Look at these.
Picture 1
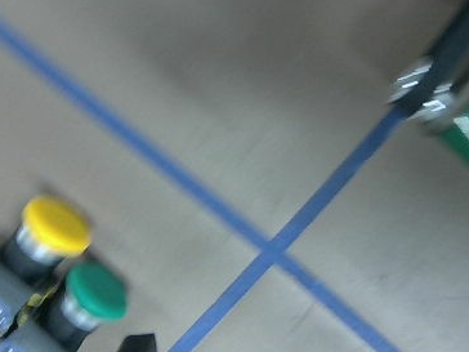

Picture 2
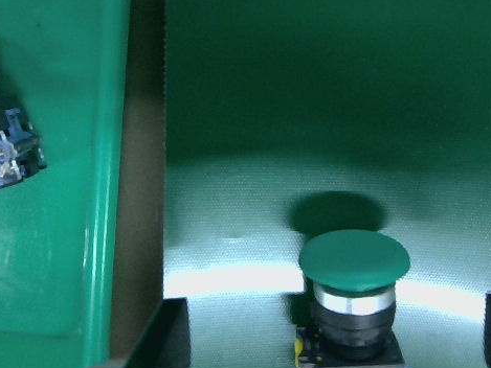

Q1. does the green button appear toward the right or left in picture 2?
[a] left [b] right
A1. [b]

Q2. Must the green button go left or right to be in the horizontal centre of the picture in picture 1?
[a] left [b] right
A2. [b]

